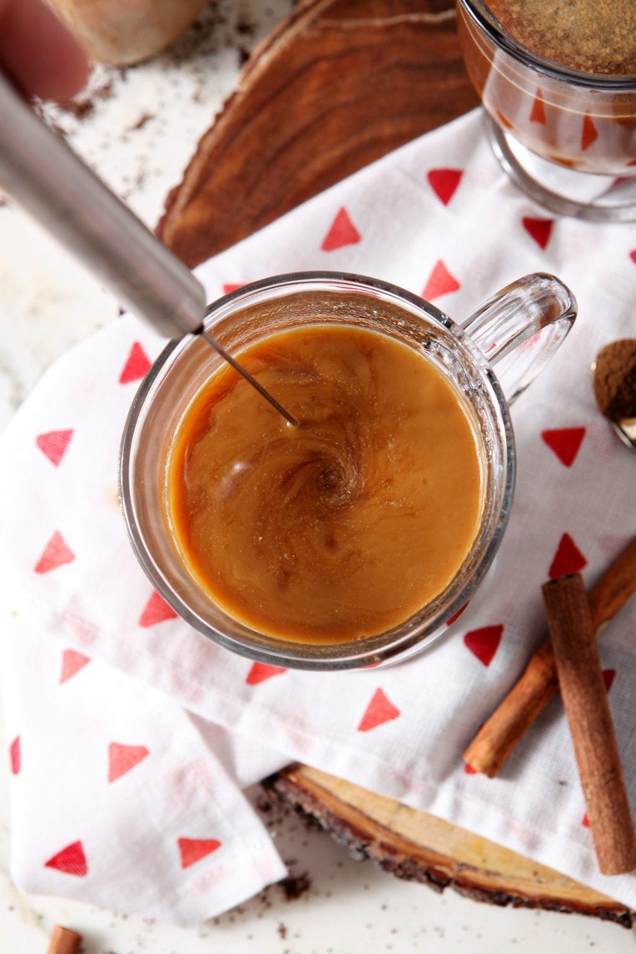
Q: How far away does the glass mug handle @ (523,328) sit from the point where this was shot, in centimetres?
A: 30.9 centimetres.
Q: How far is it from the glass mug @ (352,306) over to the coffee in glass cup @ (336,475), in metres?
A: My estimate is 0.044 metres.
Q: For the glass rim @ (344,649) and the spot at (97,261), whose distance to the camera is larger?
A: That would be the glass rim @ (344,649).
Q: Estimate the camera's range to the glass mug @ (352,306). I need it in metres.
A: It's 0.328 metres away.
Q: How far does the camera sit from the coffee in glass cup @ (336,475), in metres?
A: It's about 0.312 metres away.
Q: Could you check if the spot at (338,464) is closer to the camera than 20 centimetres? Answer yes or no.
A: no
